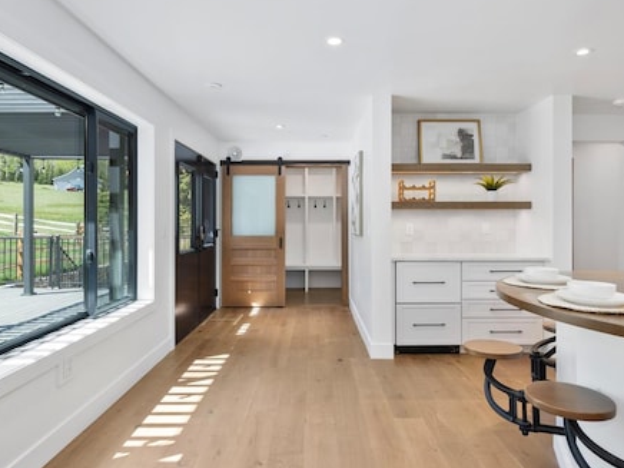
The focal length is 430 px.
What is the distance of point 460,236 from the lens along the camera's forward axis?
15.1ft

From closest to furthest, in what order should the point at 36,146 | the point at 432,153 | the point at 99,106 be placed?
the point at 36,146
the point at 99,106
the point at 432,153

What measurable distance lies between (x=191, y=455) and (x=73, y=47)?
229 centimetres

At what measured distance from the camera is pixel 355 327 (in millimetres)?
5095

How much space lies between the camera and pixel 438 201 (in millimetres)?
4585

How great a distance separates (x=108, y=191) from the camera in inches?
126

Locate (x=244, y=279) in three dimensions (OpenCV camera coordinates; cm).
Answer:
(-95, 63, 611)

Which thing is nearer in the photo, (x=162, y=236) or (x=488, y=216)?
(x=162, y=236)

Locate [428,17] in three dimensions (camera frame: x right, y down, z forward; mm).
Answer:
(656, -1214, 2384)

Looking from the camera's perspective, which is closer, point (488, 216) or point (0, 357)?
point (0, 357)

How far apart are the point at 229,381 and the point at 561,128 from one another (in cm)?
364

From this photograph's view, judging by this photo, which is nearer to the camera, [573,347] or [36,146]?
[573,347]

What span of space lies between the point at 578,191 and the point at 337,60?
3850mm

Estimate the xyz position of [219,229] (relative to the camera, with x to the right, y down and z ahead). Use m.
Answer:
(-1.28, -0.07, 6.03)

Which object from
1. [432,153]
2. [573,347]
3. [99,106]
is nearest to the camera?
[573,347]

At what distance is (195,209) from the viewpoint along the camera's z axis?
198 inches

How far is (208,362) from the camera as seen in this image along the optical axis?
3.82 m

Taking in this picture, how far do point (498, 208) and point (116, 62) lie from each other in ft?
11.9

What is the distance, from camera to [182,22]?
95.7 inches

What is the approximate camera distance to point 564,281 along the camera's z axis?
1882 mm

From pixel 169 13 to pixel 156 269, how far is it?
2.11 meters

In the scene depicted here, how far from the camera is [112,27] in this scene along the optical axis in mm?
2489

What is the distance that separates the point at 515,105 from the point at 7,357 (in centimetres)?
454
